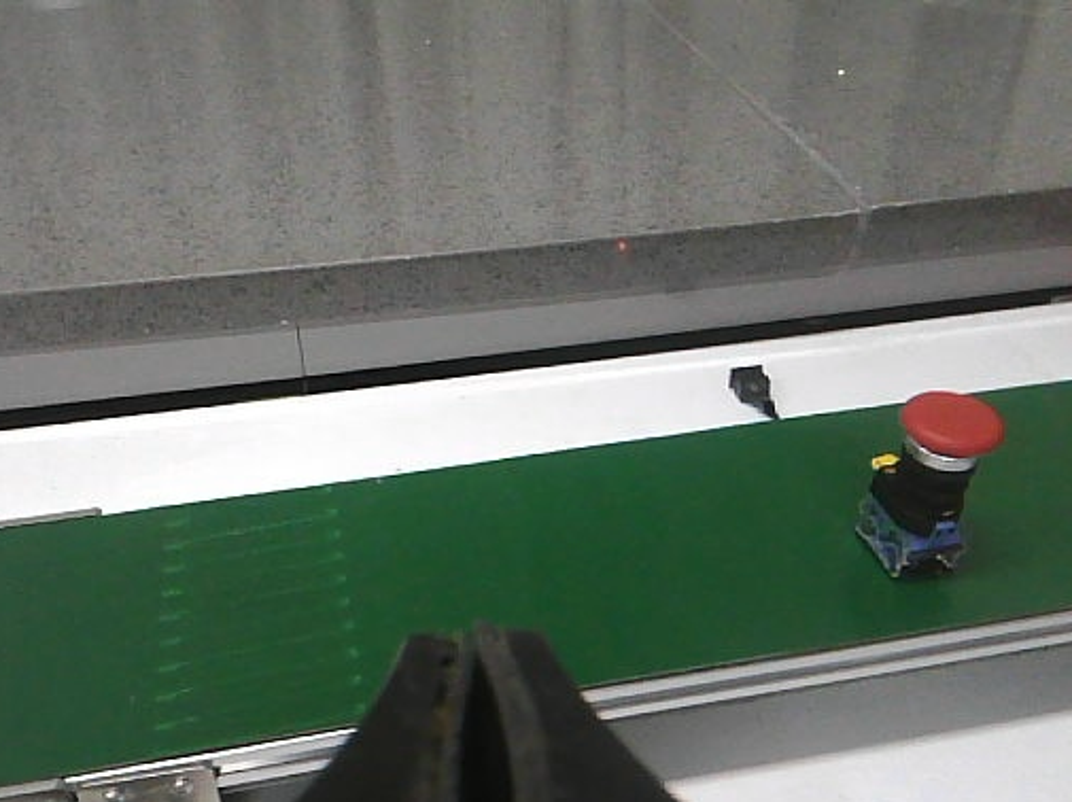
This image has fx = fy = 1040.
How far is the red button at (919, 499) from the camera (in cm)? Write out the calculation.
True size ≈ 8.1 cm
Opposite edges: (890, 576), (960, 393)
Size in the image = √((960 − 890)² + (576 − 393)²) = 196 px
Depth = focal length × true size / size in the image = 1040 × 8.1 / 196 = 43.0 cm
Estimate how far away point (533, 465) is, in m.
0.516
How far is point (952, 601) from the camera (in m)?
0.433
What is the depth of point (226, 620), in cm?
44.2
